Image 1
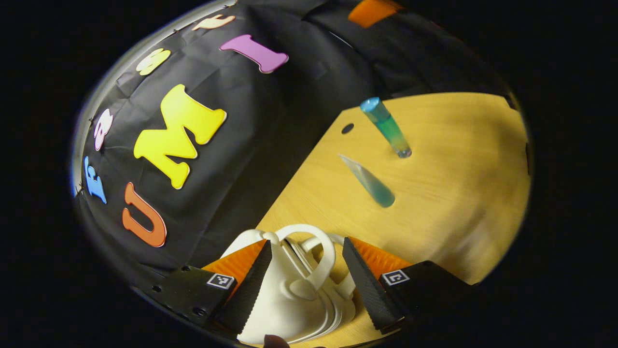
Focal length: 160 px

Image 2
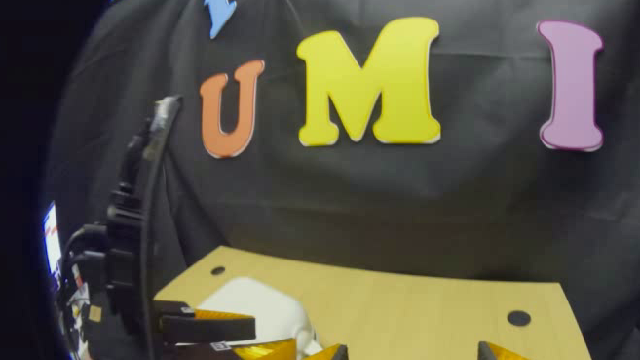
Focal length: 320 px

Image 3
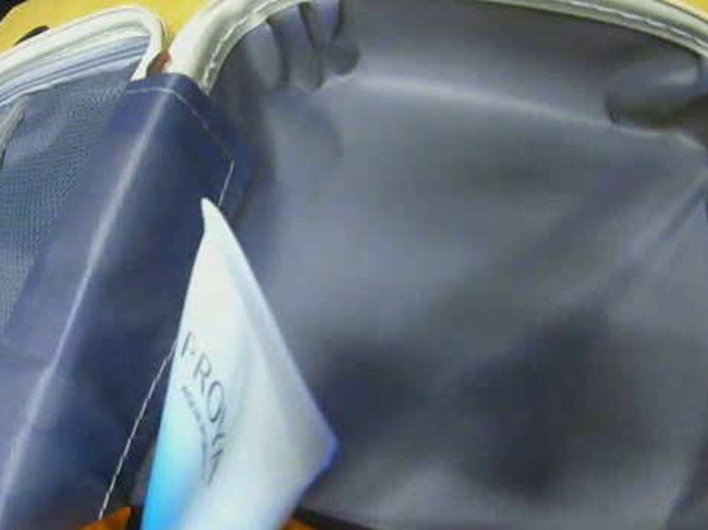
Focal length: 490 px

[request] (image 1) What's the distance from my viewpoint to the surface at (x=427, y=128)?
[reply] The camera is 10.3 in from the surface at (x=427, y=128).
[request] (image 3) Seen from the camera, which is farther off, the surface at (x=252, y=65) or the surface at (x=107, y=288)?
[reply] Probably the surface at (x=252, y=65).
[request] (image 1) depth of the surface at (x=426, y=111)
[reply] Approximately 11.1 in.
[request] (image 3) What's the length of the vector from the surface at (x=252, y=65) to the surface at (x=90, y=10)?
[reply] Somewhere around 12.0 in.
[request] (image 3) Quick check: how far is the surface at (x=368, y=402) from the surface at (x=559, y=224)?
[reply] Somewhere around 3.4 in.
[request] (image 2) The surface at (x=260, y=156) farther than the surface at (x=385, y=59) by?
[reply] by 8.5 in
